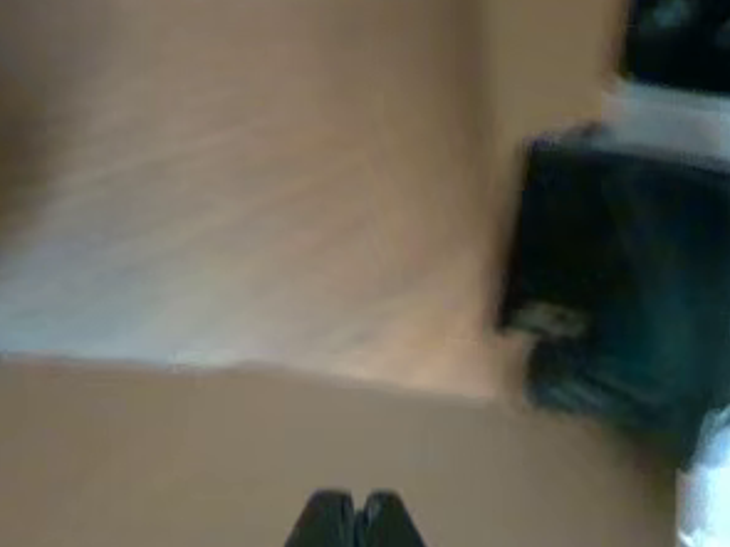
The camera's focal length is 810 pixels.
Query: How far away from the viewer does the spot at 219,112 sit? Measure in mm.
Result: 424 mm, roughly.
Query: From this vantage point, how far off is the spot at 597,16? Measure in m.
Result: Its depth is about 0.854 m.
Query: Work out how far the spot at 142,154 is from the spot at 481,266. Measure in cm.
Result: Around 58.4 cm, point to point.
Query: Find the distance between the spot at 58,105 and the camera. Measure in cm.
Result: Depth: 31.9 cm.
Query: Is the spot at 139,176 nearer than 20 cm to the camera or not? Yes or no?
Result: no
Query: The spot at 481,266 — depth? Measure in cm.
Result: Its depth is about 90.2 cm.
